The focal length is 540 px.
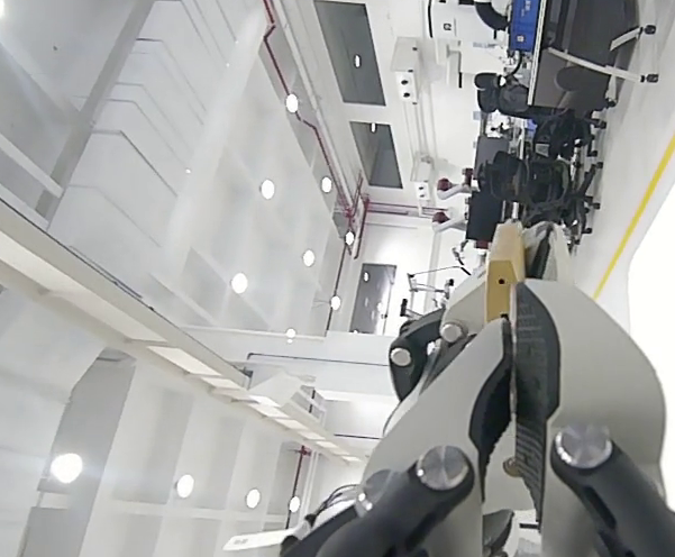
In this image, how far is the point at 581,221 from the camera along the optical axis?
485.8cm

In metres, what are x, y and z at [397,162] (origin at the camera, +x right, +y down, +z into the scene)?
(0.915, -1.724, 8.066)

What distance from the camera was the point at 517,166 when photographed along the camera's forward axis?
4.890 metres

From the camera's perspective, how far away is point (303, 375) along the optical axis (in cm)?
614.9

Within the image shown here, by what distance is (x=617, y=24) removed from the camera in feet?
9.133

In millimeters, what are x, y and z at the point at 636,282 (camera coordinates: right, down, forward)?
(352, 0, 575)

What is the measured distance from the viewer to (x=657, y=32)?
289.5cm

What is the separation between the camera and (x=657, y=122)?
275.0 cm

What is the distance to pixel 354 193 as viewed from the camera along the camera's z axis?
831.1 cm

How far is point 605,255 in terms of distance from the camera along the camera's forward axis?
12.620ft

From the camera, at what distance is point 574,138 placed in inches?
188.00
